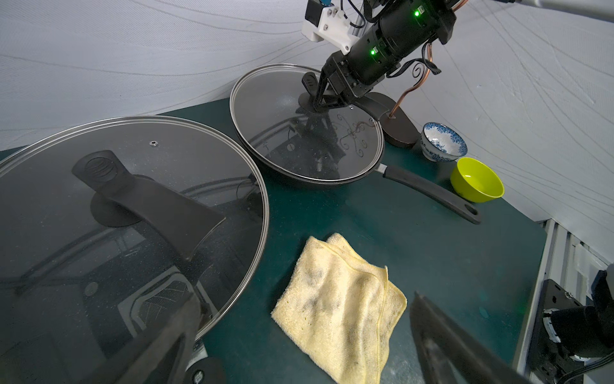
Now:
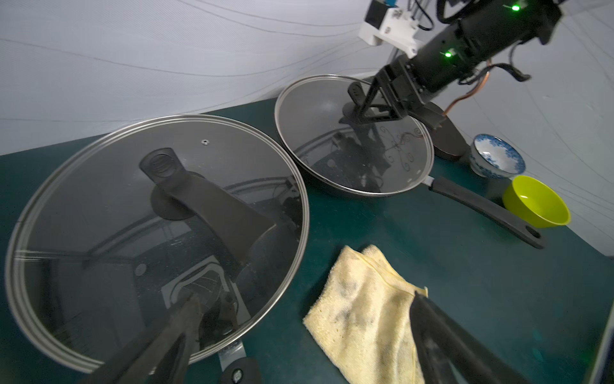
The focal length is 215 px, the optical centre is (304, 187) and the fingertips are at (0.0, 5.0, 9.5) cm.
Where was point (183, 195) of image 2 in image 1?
[125, 198]
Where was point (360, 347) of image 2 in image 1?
[328, 331]
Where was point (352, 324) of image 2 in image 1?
[320, 310]
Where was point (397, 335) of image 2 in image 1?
[361, 314]
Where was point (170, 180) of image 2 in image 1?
[111, 184]
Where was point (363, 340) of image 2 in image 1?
[330, 323]
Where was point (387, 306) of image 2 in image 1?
[352, 288]
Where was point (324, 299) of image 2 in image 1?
[290, 290]
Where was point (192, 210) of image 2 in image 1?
[136, 212]
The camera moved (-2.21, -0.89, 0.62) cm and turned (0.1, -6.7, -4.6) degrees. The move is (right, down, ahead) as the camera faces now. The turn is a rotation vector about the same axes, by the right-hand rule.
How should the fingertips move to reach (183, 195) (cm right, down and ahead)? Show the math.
Match in image 1: (125, 198)
Lens distortion: small
Without the rotation = (125, 198) rotated by (-0.1, 6.7, 4.6) degrees = (164, 185)
Parallax in x = 164 - 183 = -19 px
Pixels from centre = 164 - 304 = -140 px
Depth = (focal length * move right - pixels from centre * move ahead) / parallax = (215 * (-2.21) - (-140) * 0.62) / (-19) = (-475.15 - (-86.8)) / (-19) = -388.35 / (-19) = 20.4 cm
Right of the camera = (x - centre x) * depth / focal length = (183 - 304) * 20.4 / 215 = -11.5 cm
Down from the camera = (y - centre y) * depth / focal length = (195 - 187) * 20.4 / 215 = 0.8 cm
From the fingertips = (right, down, depth) - fingertips = (-11.5, 0.8, 20.4) - (0.0, 5.0, 9.5) = (-11.5, -4.2, 10.9) cm
Between the fingers? no
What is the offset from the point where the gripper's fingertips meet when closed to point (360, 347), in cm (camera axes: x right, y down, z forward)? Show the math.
Match in image 1: (328, 331)
Lens distortion: small
Without the rotation = (328, 331) rotated by (-0.1, 6.7, 4.6) degrees = (342, 337)
Parallax in x = 342 - 360 = -18 px
Pixels from centre = 342 - 304 = 38 px
Depth = (focal length * move right - pixels from centre * move ahead) / parallax = (215 * (-2.21) - 38 * 0.62) / (-18) = (-475.15 - 23.56) / (-18) = -498.71 / (-18) = 27.7 cm
Right of the camera ≈ 7.3 cm
Down from the camera ≈ 19.4 cm
From the fingertips = (right, down, depth) - fingertips = (7.3, 19.4, 27.7) - (0.0, 5.0, 9.5) = (7.3, 14.4, 18.2) cm
Between the fingers? no
